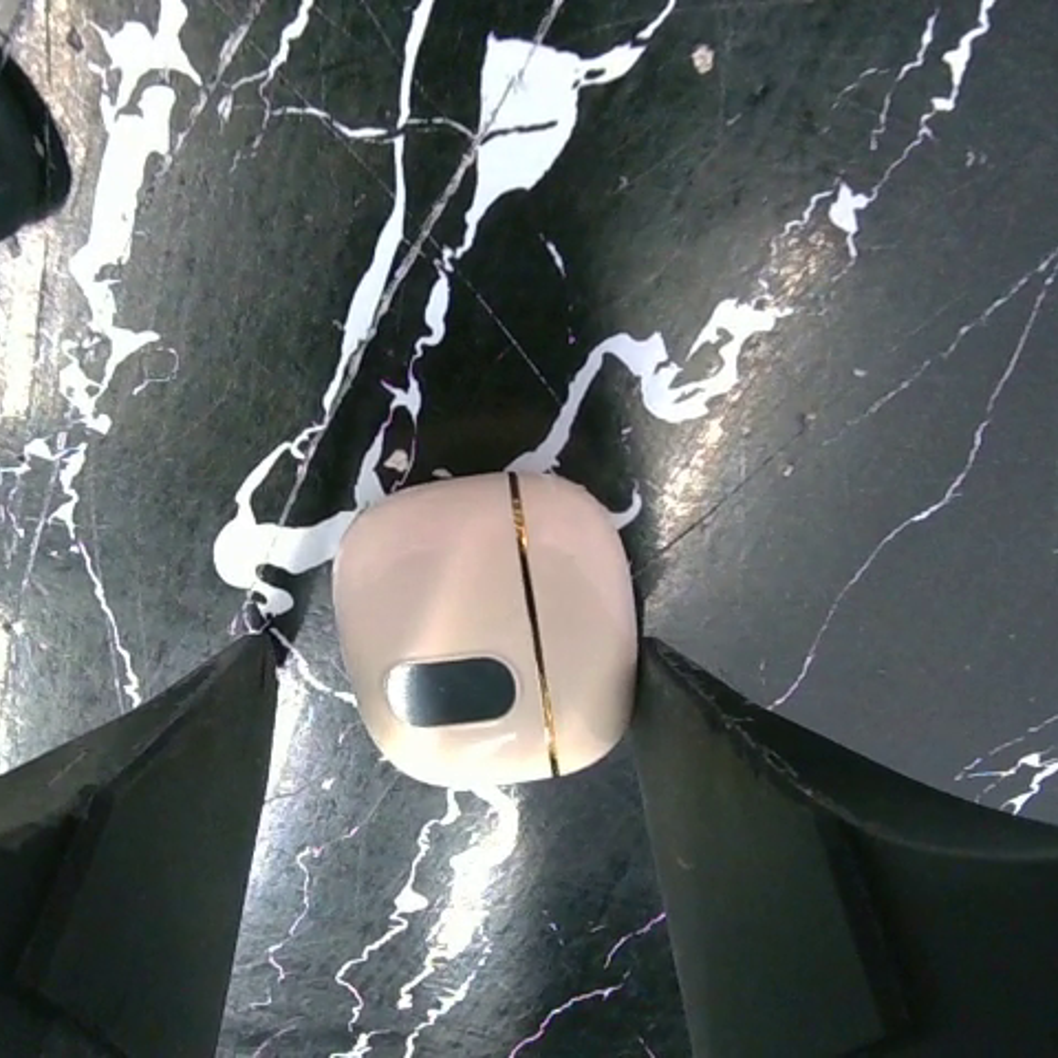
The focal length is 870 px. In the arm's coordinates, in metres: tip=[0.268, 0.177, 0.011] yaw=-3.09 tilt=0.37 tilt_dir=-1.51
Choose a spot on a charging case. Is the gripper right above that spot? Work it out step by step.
Charging case: at (486, 629)
Spot straight below the gripper: (443, 650)
Error right in the picture ≈ 0.006 m
Error up in the picture ≈ 0.019 m
Picture right, in the arm's axes = (cos(yaw), sin(yaw)) = (cos(-3.09), sin(-3.09)) = (-0.999, -0.052)
Picture up, in the arm's axes = (-sin(yaw), cos(yaw)) = (0.052, -0.999)
Move = error right × picture right + error up × picture up = 0.006 × (-0.999, -0.052) + 0.019 × (0.052, -0.999) = (-0.005, -0.019) m
Target = tip + move = (0.268, 0.177) + (-0.005, -0.019) = (0.263, 0.158) m
Distance to move = √((-0.005)² + (-0.019)²) = 0.01965 m
Lined up (within 0.02 m)? 0.01965 < 0.02, so yes
